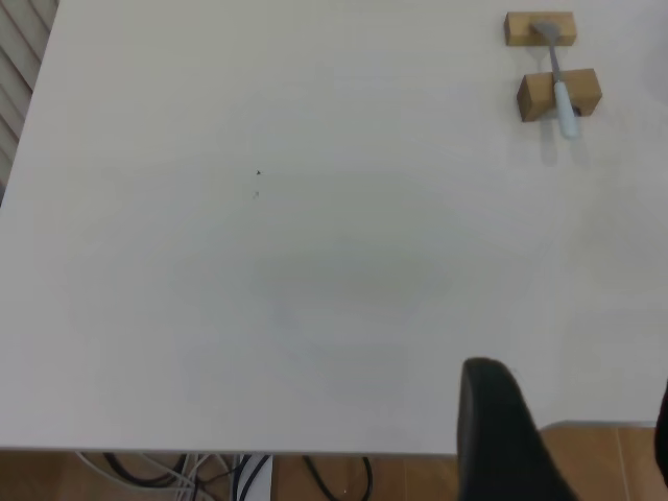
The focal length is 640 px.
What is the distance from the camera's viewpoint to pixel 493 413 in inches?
3.98

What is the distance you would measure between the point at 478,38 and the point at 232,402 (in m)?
0.41

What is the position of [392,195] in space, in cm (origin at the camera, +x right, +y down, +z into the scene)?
(4.4, -5.3, 54.4)

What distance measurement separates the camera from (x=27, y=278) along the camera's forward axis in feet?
1.71

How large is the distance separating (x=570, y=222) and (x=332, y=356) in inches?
8.87

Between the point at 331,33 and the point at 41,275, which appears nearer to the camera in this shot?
the point at 41,275

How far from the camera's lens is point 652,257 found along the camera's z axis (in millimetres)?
514

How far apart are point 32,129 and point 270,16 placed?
0.811ft

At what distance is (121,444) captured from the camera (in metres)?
0.46

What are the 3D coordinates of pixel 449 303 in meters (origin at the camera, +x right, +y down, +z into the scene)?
(0.085, 0.035, 0.502)

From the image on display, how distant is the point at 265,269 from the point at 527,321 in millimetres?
210

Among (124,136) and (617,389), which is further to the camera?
(124,136)

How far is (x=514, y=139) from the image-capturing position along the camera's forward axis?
1.853 ft

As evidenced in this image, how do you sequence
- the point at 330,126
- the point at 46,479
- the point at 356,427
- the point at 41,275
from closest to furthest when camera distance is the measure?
1. the point at 356,427
2. the point at 41,275
3. the point at 330,126
4. the point at 46,479

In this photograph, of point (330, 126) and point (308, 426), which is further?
point (330, 126)

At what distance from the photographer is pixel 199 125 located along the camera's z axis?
1.901ft

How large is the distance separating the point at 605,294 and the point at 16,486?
1.03 meters

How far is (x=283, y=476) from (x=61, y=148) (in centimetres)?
69.7

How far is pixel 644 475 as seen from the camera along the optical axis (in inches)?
41.30

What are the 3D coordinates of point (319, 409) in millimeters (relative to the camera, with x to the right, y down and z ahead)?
(-16, 111, 469)

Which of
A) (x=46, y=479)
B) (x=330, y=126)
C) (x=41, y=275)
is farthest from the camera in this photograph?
(x=46, y=479)

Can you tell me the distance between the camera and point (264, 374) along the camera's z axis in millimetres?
482

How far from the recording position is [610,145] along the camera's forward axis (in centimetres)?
55.9
